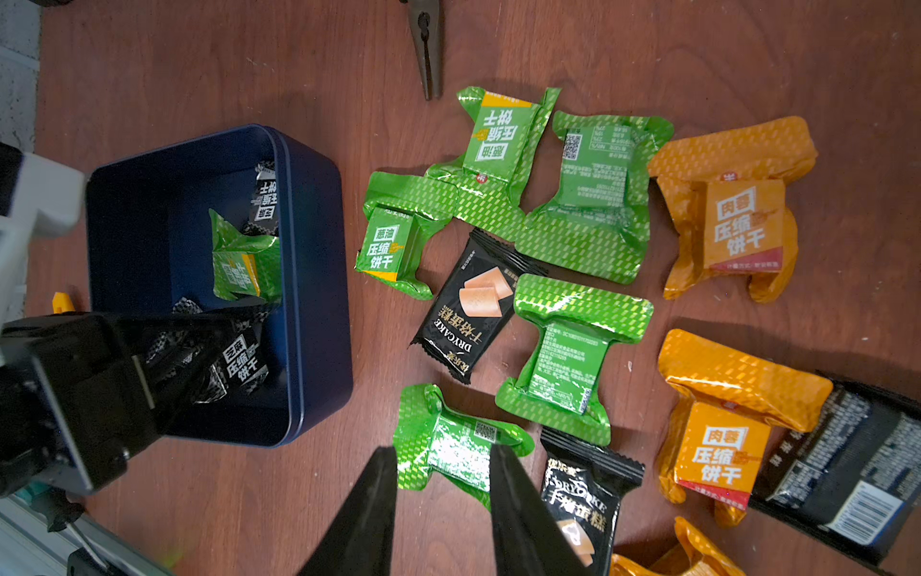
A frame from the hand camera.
Suppose the blue box seen at (151, 195) gets bumped rightward in the photo. Does that move it toward the centre?
Answer: yes
Would shoving the blue box seen at (151, 195) leftward bring it closer to the middle of the picture?
Answer: no
